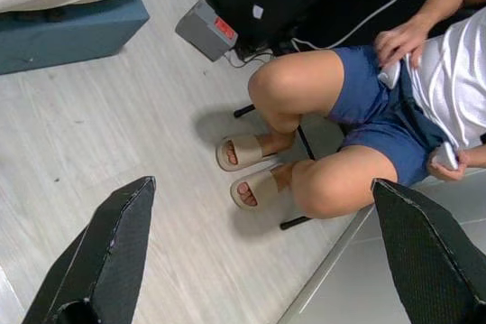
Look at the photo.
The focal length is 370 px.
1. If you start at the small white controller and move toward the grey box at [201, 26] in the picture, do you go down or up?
up
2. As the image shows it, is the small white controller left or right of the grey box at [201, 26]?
right
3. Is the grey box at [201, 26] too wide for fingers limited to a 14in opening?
No
